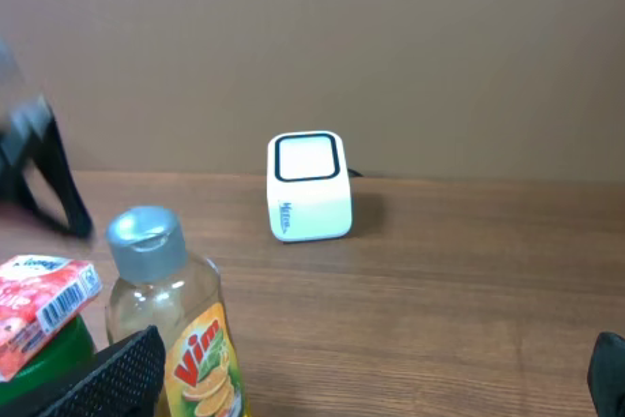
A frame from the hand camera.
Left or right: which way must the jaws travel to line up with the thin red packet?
left
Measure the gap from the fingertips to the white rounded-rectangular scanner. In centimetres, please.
The fingertips are 41.6 centimeters from the white rounded-rectangular scanner.
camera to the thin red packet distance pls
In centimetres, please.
Approximately 22.7 centimeters.
